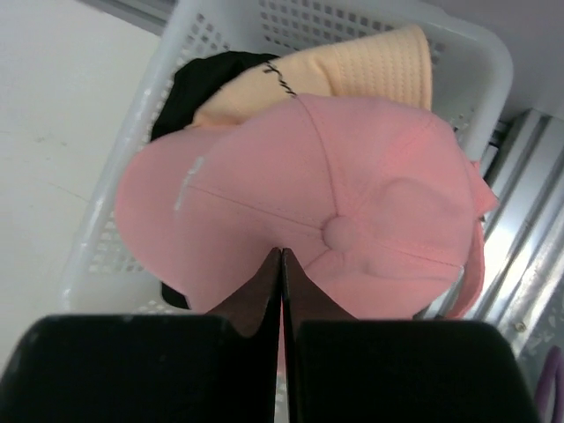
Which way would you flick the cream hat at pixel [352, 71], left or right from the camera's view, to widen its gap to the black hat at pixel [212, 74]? right
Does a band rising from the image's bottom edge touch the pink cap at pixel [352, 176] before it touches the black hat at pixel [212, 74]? yes
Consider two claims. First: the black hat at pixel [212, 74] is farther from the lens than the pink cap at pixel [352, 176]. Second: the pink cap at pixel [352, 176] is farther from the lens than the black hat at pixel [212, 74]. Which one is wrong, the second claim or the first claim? the second claim
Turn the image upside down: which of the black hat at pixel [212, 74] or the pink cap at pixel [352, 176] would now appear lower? the black hat
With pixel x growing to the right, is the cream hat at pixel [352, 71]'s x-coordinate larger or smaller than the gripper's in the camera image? larger
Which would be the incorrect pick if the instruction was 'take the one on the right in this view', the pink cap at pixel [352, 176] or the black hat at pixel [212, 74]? the black hat
